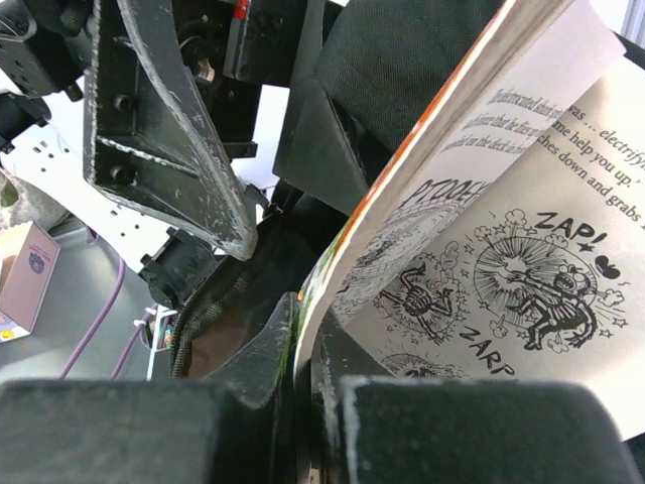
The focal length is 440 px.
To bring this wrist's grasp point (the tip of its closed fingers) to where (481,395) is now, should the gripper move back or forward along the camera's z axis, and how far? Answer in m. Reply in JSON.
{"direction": "back", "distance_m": 0.116}

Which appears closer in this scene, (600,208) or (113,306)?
(600,208)

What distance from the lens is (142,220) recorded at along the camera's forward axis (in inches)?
20.16

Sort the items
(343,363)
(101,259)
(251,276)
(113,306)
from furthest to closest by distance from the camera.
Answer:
(101,259) > (113,306) > (251,276) > (343,363)

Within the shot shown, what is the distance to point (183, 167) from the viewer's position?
16.9cm

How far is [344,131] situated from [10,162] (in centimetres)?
42.4

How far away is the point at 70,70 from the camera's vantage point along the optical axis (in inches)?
10.85

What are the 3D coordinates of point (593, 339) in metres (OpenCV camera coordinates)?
(0.111, 0.040, 0.181)

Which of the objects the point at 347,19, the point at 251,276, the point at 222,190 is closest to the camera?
the point at 222,190

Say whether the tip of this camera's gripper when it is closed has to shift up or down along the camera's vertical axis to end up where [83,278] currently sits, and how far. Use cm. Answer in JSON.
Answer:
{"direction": "down", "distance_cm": 4.5}

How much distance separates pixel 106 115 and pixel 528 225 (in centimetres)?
17.6

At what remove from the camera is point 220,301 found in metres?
0.275

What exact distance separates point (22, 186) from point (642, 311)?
90.0 centimetres

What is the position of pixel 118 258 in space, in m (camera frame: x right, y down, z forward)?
(-0.368, 0.030, 0.769)

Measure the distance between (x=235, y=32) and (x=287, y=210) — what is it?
5.23 inches

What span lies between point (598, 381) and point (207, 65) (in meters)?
0.228

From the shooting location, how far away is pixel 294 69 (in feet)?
0.800

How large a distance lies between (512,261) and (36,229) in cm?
84.9

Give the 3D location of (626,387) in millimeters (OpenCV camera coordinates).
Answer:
(123, 59, 179)

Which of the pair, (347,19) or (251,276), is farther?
(251,276)

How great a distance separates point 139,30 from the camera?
153mm

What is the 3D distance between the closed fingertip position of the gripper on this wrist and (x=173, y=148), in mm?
82

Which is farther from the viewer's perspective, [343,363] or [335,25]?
[335,25]

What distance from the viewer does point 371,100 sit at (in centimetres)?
21.2

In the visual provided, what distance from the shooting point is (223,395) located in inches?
1.30

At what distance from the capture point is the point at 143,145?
0.589 ft

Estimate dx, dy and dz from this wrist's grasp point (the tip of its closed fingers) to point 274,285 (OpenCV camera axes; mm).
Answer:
(-27, 10, 150)
